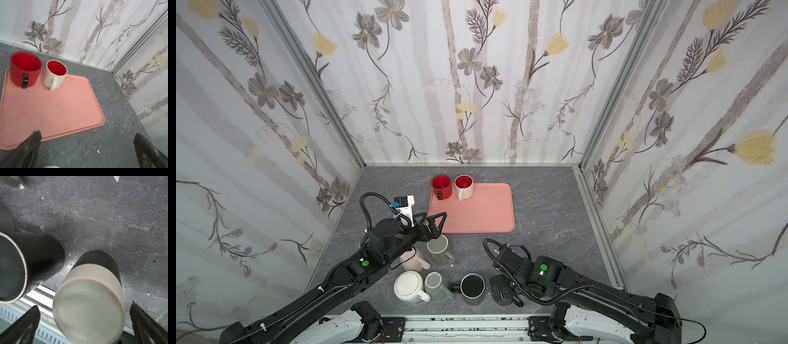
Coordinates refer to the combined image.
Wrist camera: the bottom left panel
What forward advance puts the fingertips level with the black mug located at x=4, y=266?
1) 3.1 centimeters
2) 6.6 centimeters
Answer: 1)
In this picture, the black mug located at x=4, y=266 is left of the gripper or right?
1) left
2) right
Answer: 1)
